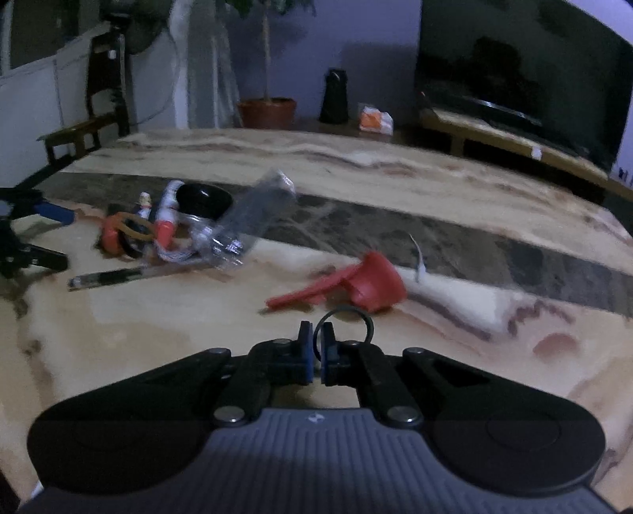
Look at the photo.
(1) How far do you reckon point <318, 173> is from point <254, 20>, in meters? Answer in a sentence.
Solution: The Euclidean distance from point <318, 173> to point <254, 20> measures 1.365 metres.
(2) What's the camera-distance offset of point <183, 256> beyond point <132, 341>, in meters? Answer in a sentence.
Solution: From the camera, point <183, 256> is more distant than point <132, 341> by 0.064 metres.
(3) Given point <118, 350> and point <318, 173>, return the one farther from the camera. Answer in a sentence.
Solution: Between point <118, 350> and point <318, 173>, the object deeper in the scene is point <318, 173>.
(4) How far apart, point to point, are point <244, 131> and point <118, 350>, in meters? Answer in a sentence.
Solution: distance from point <244, 131> to point <118, 350> is roughly 0.547 metres
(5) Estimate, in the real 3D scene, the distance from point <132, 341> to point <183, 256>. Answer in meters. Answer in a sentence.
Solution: Taking depth into account, point <132, 341> and point <183, 256> are 0.088 metres apart.
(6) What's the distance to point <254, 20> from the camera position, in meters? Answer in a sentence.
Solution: Point <254, 20> sits 1.132 metres from the camera.
